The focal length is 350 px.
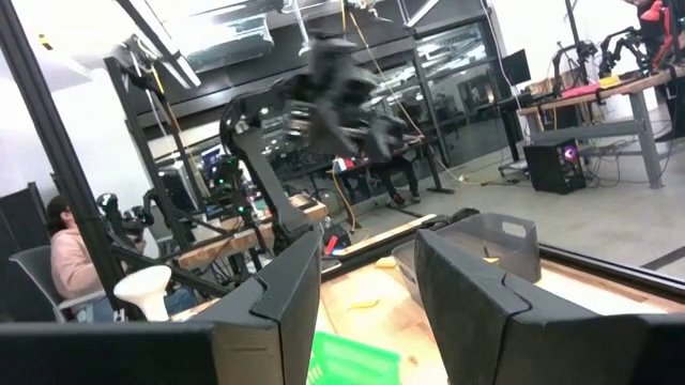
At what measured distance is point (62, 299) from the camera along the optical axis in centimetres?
170.9

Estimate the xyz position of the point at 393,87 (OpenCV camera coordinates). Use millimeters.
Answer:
(723, -1398, 4729)

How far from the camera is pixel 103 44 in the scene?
3376 millimetres

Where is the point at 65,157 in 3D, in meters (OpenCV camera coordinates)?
(-0.520, -0.060, 0.651)

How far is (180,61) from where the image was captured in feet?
10.840

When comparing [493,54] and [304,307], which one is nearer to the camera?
[304,307]

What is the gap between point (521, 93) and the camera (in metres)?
3.515

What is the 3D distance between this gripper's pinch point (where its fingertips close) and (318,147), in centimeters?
36.9

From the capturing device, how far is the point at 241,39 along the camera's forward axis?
3.862 meters

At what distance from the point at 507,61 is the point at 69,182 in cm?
384.1

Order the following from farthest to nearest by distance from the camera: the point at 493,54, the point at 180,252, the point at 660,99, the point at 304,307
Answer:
the point at 493,54 → the point at 660,99 → the point at 180,252 → the point at 304,307

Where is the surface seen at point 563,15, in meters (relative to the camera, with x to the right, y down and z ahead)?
(2.375, -1.852, 3.650)

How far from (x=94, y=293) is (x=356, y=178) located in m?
3.367

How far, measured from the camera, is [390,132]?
1.687 feet

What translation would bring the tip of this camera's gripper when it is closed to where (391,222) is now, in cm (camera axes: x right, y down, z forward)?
(54.7, 34.6, 370.0)

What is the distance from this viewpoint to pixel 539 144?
123.74 inches

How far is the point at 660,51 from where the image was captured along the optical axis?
2603 millimetres

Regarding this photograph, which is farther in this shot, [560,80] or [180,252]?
[560,80]

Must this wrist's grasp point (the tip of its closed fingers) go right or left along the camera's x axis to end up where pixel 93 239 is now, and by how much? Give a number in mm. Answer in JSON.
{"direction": "left", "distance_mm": 480}

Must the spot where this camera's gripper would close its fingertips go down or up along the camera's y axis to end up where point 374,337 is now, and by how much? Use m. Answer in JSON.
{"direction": "down", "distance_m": 0.196}

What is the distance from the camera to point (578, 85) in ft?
10.570

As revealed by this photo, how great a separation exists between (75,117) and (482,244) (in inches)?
159.31

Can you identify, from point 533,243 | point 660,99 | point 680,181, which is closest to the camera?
point 533,243

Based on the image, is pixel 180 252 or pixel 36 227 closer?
pixel 180 252

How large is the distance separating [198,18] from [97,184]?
6.258ft

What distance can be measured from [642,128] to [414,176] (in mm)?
2320

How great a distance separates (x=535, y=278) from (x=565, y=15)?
4.260m
